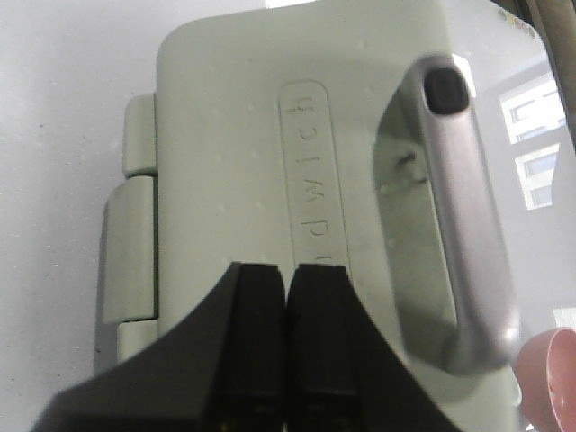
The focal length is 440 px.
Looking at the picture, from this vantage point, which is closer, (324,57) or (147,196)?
(324,57)

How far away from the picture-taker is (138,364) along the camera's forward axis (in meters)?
0.072

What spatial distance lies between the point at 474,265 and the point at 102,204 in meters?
0.251

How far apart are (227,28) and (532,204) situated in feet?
2.057

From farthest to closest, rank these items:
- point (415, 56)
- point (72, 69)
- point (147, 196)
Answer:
point (72, 69), point (147, 196), point (415, 56)

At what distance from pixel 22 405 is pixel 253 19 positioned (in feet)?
0.813

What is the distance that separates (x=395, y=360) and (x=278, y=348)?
0.070 ft

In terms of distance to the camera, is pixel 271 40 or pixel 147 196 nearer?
pixel 271 40

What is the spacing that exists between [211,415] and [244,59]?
18.1 centimetres

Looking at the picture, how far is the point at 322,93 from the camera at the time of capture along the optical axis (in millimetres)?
206

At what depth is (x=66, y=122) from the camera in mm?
309

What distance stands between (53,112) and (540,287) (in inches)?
25.17

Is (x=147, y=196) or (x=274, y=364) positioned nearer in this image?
(x=274, y=364)

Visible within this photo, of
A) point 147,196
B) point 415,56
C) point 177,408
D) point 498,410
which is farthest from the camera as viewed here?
point 147,196

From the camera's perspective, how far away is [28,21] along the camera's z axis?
1.029 feet

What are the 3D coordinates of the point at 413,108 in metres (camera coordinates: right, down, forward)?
(0.055, -0.039, 0.196)

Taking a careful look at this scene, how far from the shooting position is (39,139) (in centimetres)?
29.6

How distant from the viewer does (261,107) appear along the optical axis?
0.208m

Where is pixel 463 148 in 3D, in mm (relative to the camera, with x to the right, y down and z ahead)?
(61, -16, 155)

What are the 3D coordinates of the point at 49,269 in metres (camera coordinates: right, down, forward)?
(-0.150, 0.046, 0.278)

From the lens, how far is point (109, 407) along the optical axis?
2.39 inches

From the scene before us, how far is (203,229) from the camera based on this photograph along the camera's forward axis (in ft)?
0.658

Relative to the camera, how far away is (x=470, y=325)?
0.147 meters
